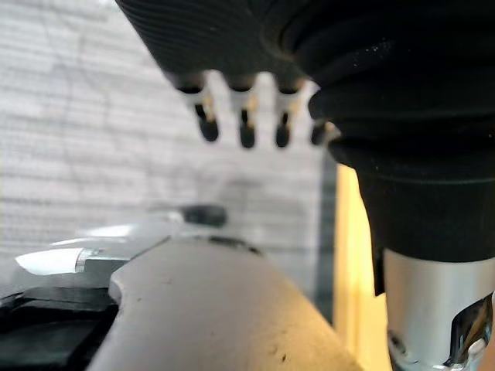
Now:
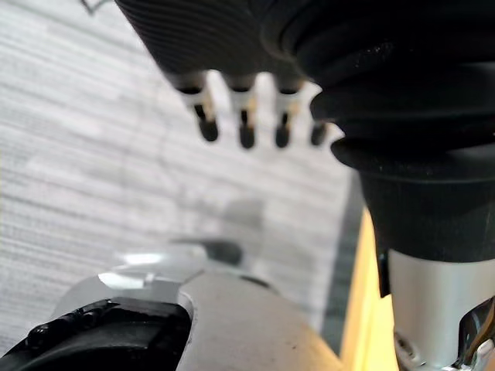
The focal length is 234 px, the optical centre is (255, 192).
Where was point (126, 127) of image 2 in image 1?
[69, 100]
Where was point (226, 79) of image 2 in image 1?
on the gripper
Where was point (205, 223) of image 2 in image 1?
[181, 188]
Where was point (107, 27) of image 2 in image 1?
out of view
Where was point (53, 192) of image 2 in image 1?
[8, 184]
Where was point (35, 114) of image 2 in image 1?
out of view
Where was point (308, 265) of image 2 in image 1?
[296, 210]
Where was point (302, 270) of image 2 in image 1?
[290, 217]
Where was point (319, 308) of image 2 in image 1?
[312, 248]
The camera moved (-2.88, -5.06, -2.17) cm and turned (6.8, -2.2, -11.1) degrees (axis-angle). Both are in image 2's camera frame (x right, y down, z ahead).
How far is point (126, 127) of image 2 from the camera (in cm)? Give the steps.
Same point in image 1: (69, 100)
Lens distortion: small
With the camera's turn undone = (69, 100) rotated by (-6.8, 2.2, 11.1) degrees = (108, 102)
Disparity in y = 102 - 127 = -25 px
Pixels from centre = 102 - 192 = -90 px
Depth = (focal length * move down - pixels from centre * move ahead) / disparity = (234 * (-5.06) - (-90) * (-2.17)) / (-25) = (-1184.04 - 195.3) / (-25) = -1379.34 / (-25) = 55.2 cm
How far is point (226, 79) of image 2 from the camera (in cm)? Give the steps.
Same point in image 1: it moves with the camera, so can't triangulate
Depth by eye ~ 11.2 cm
